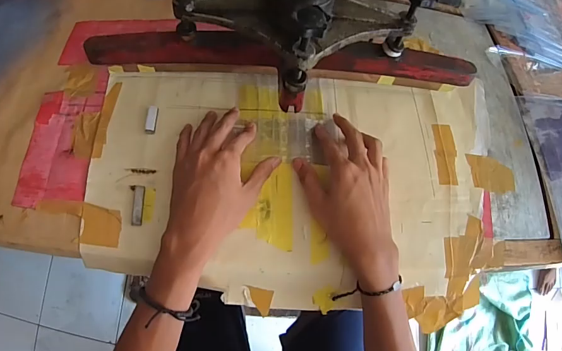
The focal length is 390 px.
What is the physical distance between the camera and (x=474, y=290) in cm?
42.5

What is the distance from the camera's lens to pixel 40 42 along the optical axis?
0.473 metres

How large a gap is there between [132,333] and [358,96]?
38.8 cm

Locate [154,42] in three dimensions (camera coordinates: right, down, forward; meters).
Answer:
(-0.140, -0.152, 0.405)

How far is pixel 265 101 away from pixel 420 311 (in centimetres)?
31.7

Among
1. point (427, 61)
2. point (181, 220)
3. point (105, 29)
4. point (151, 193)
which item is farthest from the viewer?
point (105, 29)

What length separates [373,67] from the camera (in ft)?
1.451

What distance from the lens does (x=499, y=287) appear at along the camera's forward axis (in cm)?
120.3

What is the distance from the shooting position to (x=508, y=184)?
0.466m

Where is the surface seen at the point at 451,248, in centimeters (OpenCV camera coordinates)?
(20.3, 8.4, 42.1)

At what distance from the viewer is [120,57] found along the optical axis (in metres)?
0.416

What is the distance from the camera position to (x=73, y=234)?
37.5 cm

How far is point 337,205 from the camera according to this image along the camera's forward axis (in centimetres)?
38.2

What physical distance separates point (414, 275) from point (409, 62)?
249 millimetres

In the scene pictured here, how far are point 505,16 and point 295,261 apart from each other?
0.592m

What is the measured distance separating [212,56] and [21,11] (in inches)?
14.57

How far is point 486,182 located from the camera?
0.462 meters

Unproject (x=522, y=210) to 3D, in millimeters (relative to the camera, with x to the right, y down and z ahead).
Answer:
(333, 46, 453)

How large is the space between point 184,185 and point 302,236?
135 millimetres

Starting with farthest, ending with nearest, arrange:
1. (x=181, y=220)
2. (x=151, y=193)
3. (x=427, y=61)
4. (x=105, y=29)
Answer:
(x=105, y=29)
(x=427, y=61)
(x=151, y=193)
(x=181, y=220)

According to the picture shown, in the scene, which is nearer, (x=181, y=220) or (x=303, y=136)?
(x=181, y=220)

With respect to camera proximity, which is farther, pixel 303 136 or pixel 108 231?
pixel 303 136
